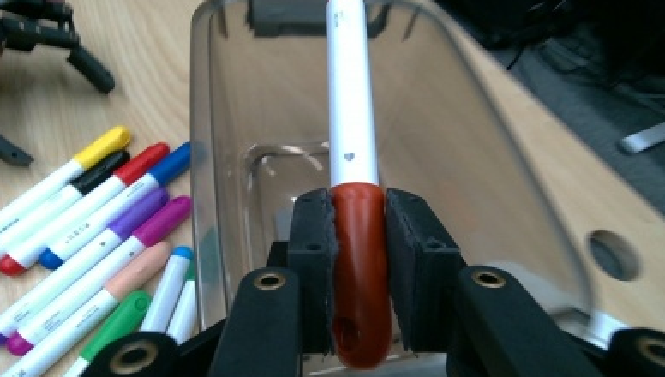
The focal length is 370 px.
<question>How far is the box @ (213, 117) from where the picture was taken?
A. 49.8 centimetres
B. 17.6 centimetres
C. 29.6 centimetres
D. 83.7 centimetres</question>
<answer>B. 17.6 centimetres</answer>
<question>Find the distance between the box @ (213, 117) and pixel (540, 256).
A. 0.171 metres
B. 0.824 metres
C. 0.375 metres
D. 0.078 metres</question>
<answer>A. 0.171 metres</answer>
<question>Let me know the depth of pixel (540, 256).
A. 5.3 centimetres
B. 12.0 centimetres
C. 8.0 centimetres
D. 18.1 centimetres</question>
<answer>D. 18.1 centimetres</answer>
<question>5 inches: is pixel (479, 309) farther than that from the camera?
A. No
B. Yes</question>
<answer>A. No</answer>
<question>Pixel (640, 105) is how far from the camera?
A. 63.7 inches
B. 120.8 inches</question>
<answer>A. 63.7 inches</answer>
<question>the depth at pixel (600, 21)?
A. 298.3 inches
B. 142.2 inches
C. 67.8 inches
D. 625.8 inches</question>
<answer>C. 67.8 inches</answer>
